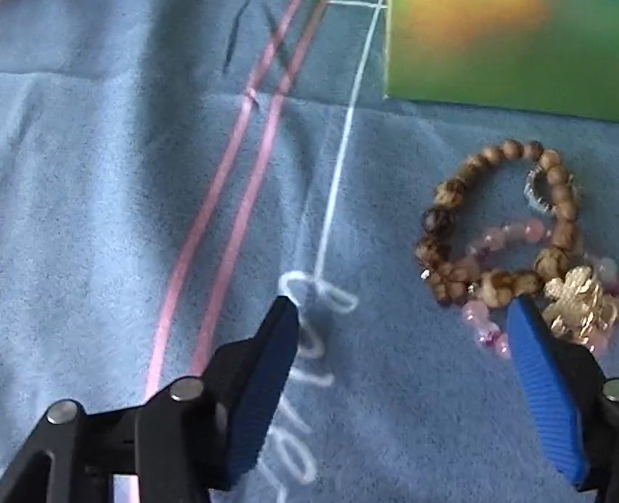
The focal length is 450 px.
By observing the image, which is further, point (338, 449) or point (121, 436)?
point (338, 449)

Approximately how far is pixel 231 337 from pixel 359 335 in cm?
3.9

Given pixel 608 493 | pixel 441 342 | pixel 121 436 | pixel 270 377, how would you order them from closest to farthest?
pixel 608 493
pixel 121 436
pixel 270 377
pixel 441 342

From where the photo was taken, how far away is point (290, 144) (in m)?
0.17

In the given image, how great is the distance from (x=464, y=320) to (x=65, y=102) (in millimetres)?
216

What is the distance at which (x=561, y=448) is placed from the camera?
67mm

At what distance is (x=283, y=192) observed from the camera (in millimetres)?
160

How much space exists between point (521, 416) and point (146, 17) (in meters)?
0.26

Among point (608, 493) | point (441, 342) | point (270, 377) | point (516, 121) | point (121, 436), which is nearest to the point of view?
point (608, 493)

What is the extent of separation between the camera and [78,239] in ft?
0.53

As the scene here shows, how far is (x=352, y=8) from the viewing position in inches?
8.21

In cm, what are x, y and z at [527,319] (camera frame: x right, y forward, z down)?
(5.1, 9.7, 1.8)

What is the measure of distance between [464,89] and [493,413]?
0.12m

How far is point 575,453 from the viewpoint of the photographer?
60 mm

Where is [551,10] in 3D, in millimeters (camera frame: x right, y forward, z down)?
(78, 116, -80)

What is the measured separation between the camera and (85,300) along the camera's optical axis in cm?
14.9

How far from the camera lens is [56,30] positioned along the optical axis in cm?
24.4

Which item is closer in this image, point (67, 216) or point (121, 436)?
point (121, 436)

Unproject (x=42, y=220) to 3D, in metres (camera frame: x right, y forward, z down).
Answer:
(-0.118, 0.169, -0.009)

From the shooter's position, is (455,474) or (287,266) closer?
(455,474)

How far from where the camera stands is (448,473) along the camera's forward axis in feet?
0.36

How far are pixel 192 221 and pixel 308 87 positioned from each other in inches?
3.02

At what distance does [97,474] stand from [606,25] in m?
0.19
